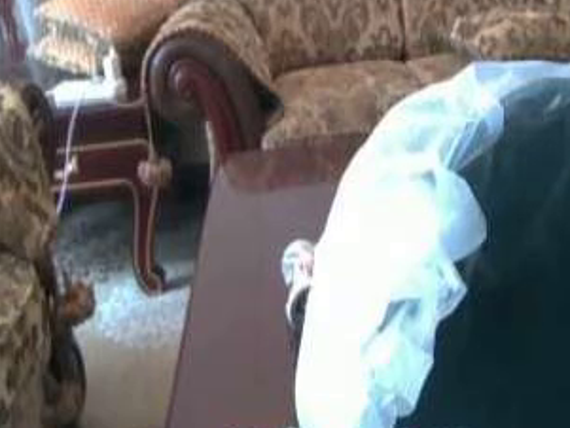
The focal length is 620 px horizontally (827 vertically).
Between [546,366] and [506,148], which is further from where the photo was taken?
[546,366]

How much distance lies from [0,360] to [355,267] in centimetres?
99.6

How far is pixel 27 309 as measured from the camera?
3.694ft

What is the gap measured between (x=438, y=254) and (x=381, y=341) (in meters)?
0.024

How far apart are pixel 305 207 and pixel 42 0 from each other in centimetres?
190.7

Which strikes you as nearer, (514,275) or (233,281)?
(514,275)

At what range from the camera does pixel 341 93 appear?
1.900 metres

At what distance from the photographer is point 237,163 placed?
4.440 feet

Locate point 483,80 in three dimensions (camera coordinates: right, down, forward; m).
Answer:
(0.067, -0.034, 0.203)

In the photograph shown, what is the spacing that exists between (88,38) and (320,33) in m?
0.826

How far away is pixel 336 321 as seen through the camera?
170mm

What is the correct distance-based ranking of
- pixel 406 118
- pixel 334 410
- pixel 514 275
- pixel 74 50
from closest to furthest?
pixel 334 410, pixel 406 118, pixel 514 275, pixel 74 50

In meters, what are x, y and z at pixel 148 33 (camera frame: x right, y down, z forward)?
(-0.475, -0.474, 2.158)

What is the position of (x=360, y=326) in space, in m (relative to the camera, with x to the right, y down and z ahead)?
(0.020, 0.023, 0.165)

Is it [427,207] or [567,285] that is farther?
[567,285]

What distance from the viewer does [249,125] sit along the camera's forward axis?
1.824 meters

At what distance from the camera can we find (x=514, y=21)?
1953 mm

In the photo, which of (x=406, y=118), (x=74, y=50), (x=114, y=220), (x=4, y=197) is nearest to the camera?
(x=406, y=118)

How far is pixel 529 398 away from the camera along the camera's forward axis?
0.794 ft

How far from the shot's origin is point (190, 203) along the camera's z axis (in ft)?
7.064

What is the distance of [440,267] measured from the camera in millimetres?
166

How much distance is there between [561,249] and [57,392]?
130.9cm

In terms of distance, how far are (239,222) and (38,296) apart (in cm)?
41.1
